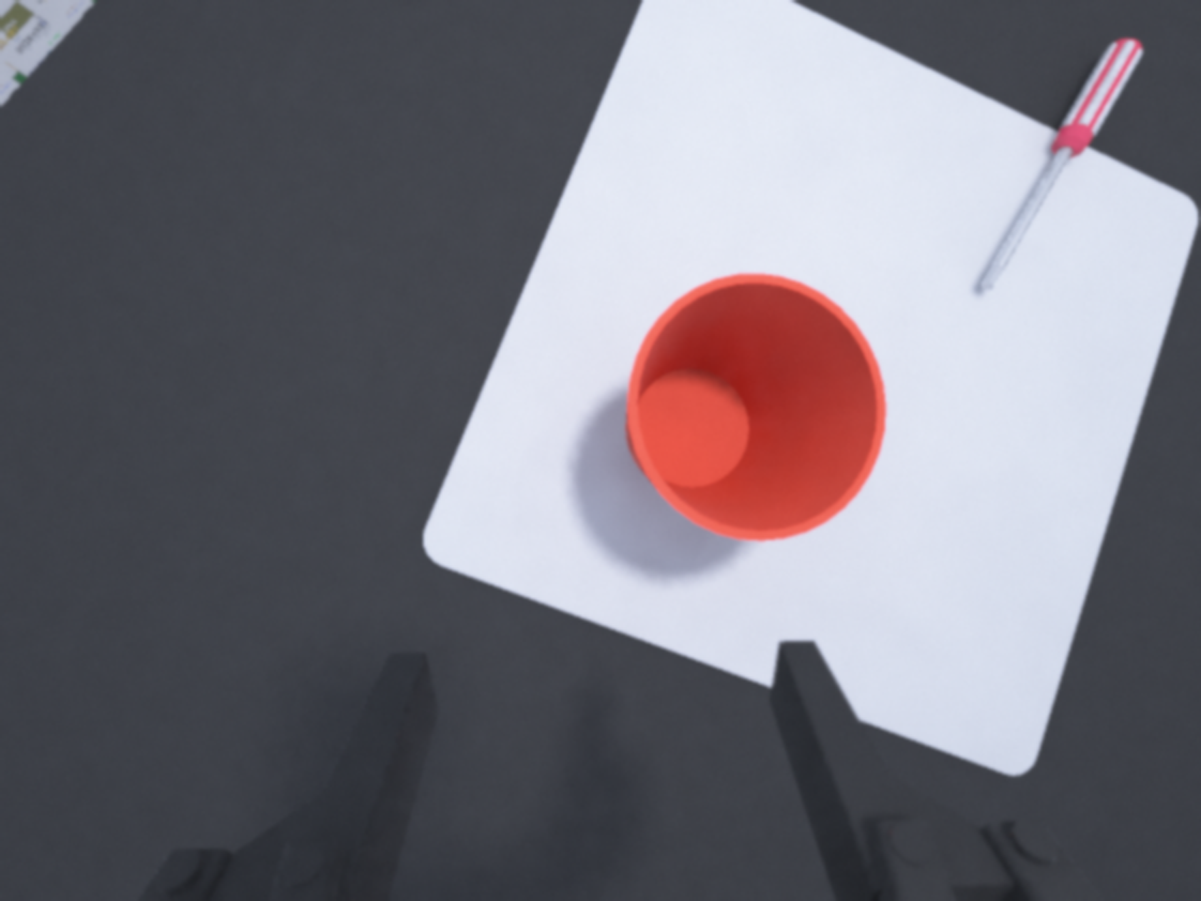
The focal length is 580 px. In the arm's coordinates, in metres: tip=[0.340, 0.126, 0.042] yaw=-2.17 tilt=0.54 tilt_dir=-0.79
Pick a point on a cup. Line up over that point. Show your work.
Cup: pixel (755, 406)
Where the gripper would land: (563, 565)
Error right in the picture ≈ 0.083 m
Error up in the picture ≈ 0.065 m
Picture right, in the arm's axes = (cos(yaw), sin(yaw)) = (cos(-2.17), sin(-2.17)) = (-0.564, -0.826)
Picture up, in the arm's axes = (-sin(yaw), cos(yaw)) = (0.826, -0.564)
Move = error right × picture right + error up × picture up = 0.083 × (-0.564, -0.826) + 0.065 × (0.826, -0.564) = (0.007, -0.105) m
New position = tip + move = (0.340, 0.126) + (0.007, -0.105) = (0.347, 0.021) m
Distance to move = √(0.007² + (-0.105)²) = 0.105 m
Lined up before moving (within 0.02 m)? 0.105 ≥ 0.02, so no
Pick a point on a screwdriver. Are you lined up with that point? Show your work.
Screwdriver: pixel (1074, 137)
Where the gripper would land: (563, 565)
Error right in the picture ≈ 0.242 m
Error up in the picture ≈ 0.188 m
Picture right, in the arm's axes = (cos(yaw), sin(yaw)) = (cos(-2.17), sin(-2.17)) = (-0.564, -0.826)
Picture up, in the arm's axes = (-sin(yaw), cos(yaw)) = (0.826, -0.564)
Move = error right × picture right + error up × picture up = 0.242 × (-0.564, -0.826) + 0.188 × (0.826, -0.564) = (0.019, -0.306) m
New position = tip + move = (0.340, 0.126) + (0.019, -0.306) = (0.359, -0.180) m
Distance to move = √(0.019² + (-0.306)²) = 0.307 m
Lined up (within 0.02 m)? 0.307 ≥ 0.02, so no
